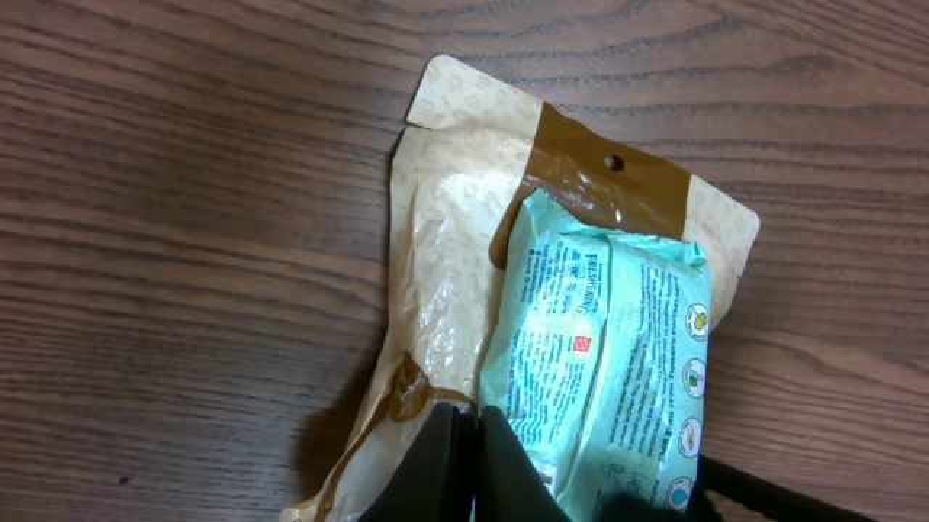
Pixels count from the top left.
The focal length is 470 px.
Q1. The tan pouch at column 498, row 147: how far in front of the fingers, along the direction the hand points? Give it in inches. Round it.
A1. 4 inches

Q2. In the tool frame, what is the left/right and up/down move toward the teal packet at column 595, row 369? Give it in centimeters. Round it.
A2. Right: 4 centimeters, down: 3 centimeters

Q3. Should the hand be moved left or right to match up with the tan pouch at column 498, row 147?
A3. Right

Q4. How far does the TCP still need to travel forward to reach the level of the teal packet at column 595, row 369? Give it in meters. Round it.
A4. 0.05 meters

